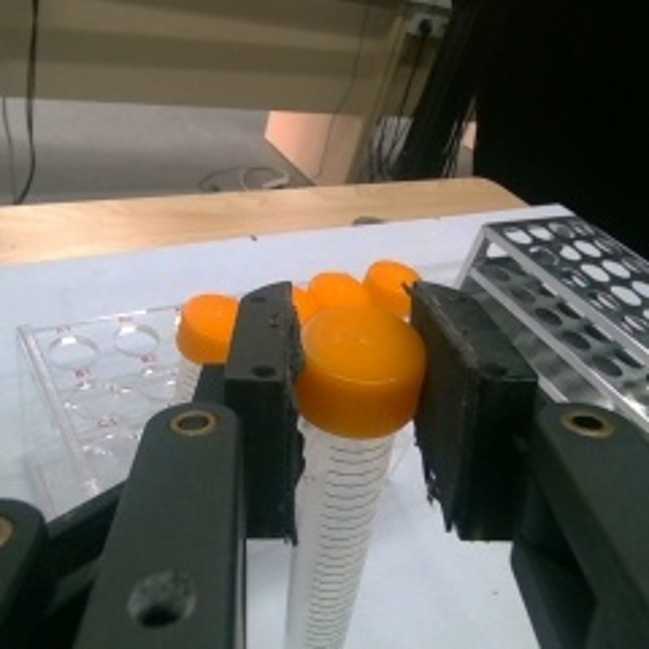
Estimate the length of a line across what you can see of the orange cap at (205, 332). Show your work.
Actual size: about 1.9 cm
Opposite edges: (199, 363), (212, 297)
Size in pixels = sqrt((212 - 199)^2 + (363 - 297)^2) = 67 px
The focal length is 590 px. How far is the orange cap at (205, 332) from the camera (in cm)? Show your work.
Distance from the camera = focal length * actual size / size in pixels = 590 * 1.9 / 67 = 16.7 cm
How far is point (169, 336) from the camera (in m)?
0.232
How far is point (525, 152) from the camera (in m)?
1.383
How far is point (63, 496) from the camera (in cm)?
23.9
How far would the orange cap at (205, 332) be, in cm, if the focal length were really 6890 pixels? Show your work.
Distance from the camera = focal length * actual size / size in pixels = 6890 * 1.9 / 67 = 195.4 cm
